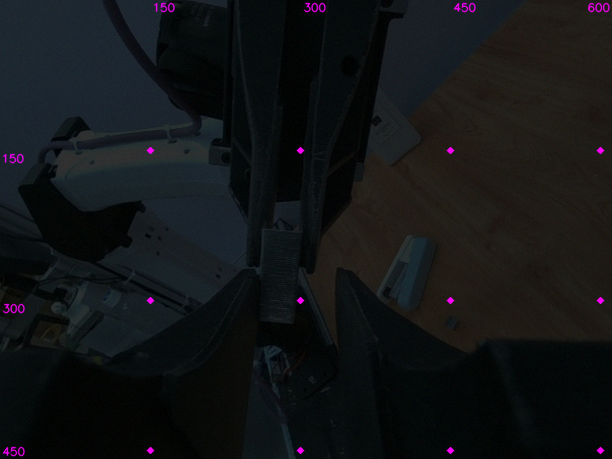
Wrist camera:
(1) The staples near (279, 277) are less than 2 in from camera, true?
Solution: no
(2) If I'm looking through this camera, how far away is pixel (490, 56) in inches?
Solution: The depth at pixel (490, 56) is 27.9 in.
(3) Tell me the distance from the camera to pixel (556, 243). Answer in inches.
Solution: Pixel (556, 243) lies at roughly 18.6 in from the camera.
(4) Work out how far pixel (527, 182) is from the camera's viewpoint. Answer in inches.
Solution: Pixel (527, 182) appears at a camera distance of 21.2 in.
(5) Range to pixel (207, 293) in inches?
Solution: The depth at pixel (207, 293) is 20.3 in.
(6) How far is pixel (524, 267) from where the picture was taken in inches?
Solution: From the viewpoint of this photo, pixel (524, 267) is 19.0 in away.
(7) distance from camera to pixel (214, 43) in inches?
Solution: Pixel (214, 43) appears at a camera distance of 9.7 in.
